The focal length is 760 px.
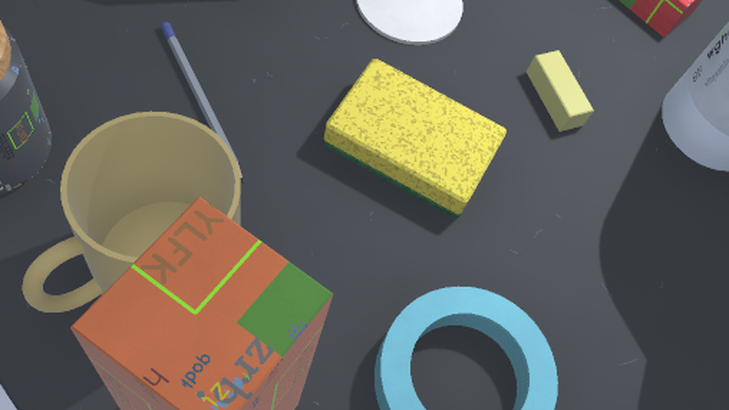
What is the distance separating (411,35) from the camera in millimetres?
606

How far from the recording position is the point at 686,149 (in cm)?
59.3

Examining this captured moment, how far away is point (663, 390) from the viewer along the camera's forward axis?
1.643ft

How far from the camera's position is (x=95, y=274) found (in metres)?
0.426

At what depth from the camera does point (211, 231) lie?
0.974 ft

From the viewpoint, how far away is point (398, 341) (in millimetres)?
464

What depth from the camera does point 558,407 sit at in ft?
1.589

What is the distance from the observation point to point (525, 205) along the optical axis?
55.2cm

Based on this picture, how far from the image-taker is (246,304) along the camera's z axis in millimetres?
285
